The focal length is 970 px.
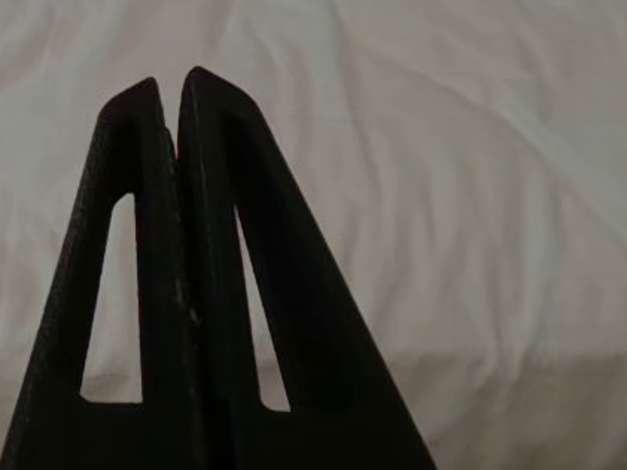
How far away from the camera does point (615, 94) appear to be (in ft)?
1.830

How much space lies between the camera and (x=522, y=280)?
1.580 ft

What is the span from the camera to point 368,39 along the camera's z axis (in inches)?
22.19

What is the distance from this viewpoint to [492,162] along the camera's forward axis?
51.4cm

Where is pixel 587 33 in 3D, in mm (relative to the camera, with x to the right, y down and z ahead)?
(151, -116, 591)

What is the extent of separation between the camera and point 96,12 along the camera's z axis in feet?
1.803

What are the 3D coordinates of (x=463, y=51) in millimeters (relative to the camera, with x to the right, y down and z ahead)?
(80, -104, 568)

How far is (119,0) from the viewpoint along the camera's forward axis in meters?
0.559

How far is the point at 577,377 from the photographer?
48.2 cm

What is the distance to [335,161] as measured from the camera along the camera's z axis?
497 mm

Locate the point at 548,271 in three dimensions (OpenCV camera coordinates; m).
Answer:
(0.104, 0.016, 0.486)

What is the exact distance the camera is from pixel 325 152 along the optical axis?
49.8 centimetres
